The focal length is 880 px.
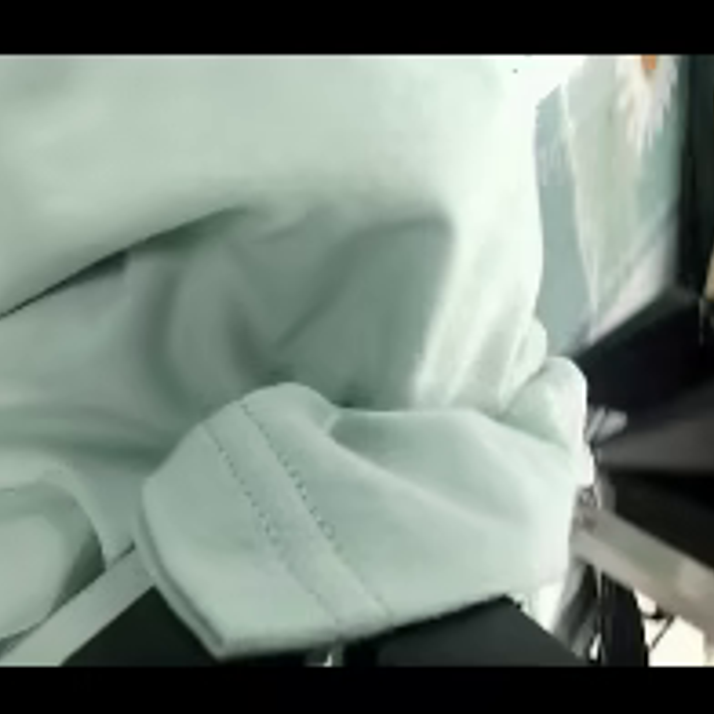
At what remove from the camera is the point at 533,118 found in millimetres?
426

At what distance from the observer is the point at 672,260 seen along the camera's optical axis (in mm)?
661

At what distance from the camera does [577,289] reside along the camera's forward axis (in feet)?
1.673

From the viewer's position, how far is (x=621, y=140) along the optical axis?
53.1 centimetres

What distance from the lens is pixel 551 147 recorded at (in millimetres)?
449

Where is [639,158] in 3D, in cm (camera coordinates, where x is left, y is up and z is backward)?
(-18.0, 12.7, -56.4)

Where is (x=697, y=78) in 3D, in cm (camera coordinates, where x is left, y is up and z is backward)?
(-23.9, 19.6, -62.4)

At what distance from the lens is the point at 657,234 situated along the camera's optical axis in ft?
2.042

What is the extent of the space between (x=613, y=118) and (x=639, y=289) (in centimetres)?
13.8

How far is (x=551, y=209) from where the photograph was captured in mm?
461

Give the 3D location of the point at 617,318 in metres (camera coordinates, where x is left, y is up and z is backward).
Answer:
(-0.171, 0.025, -0.578)

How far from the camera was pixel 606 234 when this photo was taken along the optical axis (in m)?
0.537

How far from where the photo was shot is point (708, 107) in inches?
24.90
